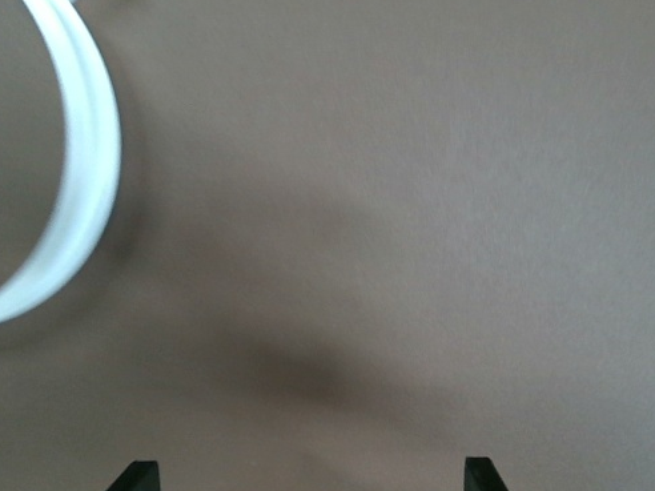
- For this image, determine the depth of the spot at 55,104.
- Somewhere near 0.201 meters.
- depth from camera for the spot at 526,370
- The depth is 0.208 meters.
- Give me the range from the camera to the spot at 550,421.
- 0.210 meters.
